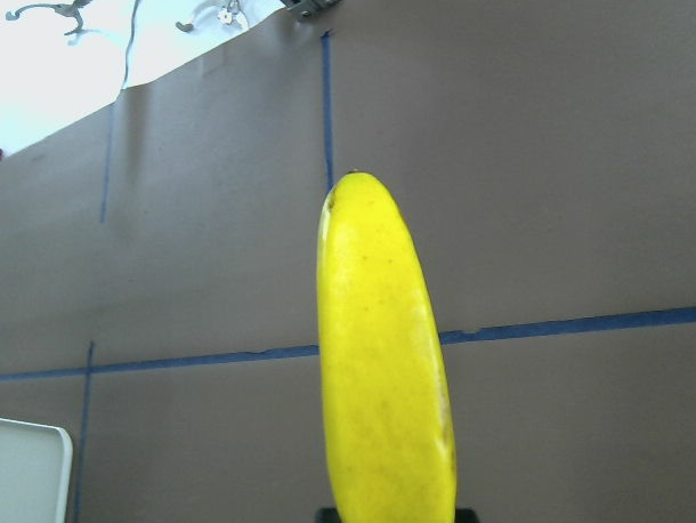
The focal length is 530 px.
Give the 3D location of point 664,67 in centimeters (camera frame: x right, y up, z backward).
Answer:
(23.1, 14.1, -38.1)

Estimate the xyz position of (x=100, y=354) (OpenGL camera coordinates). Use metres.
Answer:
(-0.323, -0.121, -0.690)

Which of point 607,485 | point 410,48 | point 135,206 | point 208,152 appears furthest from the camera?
point 135,206

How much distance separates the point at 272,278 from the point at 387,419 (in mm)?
437

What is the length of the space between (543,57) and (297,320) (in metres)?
0.32

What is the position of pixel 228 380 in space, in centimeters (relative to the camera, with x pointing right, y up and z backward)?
(-12.5, -12.6, -55.7)

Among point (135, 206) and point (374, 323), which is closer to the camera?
point (374, 323)

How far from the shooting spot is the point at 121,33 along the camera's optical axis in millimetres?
1043

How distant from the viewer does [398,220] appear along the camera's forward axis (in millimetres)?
158

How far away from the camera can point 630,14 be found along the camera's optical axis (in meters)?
0.40

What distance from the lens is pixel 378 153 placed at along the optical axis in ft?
1.67

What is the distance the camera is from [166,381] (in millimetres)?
610

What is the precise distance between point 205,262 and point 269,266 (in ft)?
0.33

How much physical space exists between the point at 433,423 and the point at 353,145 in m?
0.43

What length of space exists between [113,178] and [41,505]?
0.45m

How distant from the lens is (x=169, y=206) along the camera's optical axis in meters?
0.67

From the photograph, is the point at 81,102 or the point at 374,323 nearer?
the point at 374,323

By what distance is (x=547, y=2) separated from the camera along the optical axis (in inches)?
17.40

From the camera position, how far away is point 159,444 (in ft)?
1.96

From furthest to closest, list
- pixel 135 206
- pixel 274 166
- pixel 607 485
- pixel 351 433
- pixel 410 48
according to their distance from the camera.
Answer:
pixel 135 206 > pixel 274 166 > pixel 410 48 > pixel 607 485 > pixel 351 433

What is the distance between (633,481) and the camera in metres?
0.34

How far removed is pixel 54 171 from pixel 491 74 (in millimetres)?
728

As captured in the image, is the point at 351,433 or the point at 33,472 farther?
the point at 33,472
